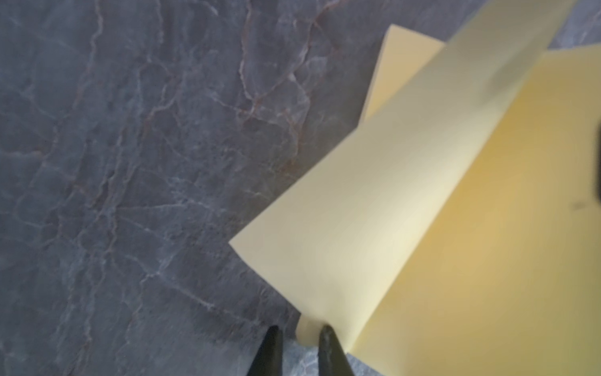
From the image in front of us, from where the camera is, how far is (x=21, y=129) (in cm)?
7.4

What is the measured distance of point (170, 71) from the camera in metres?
0.077

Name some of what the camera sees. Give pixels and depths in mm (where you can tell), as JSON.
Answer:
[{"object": "table", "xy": [72, 160], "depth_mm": 77}, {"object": "lifted page", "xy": [384, 184]}]

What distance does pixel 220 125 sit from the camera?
81 mm

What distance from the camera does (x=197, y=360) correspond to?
0.092 m

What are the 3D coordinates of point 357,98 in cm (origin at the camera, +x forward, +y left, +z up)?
(8.6, -1.8, 2.6)

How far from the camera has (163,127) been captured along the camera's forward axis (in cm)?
7.9

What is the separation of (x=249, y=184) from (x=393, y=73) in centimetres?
5.6

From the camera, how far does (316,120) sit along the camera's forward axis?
8.5 centimetres

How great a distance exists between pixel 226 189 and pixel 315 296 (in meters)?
0.043

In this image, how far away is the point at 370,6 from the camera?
3.21 inches

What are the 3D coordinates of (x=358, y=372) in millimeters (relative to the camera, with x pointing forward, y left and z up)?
(98, -21, -63)

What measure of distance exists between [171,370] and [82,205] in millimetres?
59

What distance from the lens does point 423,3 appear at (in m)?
0.083

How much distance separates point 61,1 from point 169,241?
0.223ft
